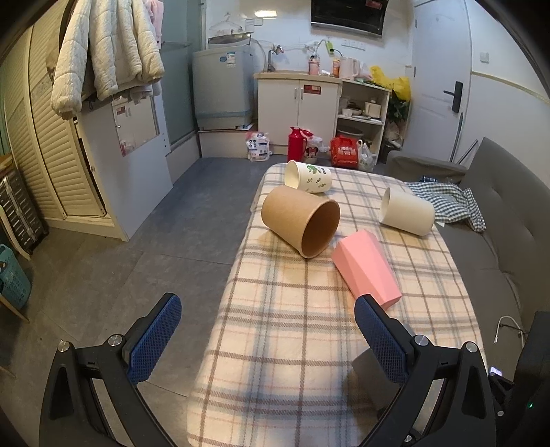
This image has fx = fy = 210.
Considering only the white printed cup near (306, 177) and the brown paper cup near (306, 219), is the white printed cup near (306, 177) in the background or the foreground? The background
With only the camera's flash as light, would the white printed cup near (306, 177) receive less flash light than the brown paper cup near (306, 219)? Yes
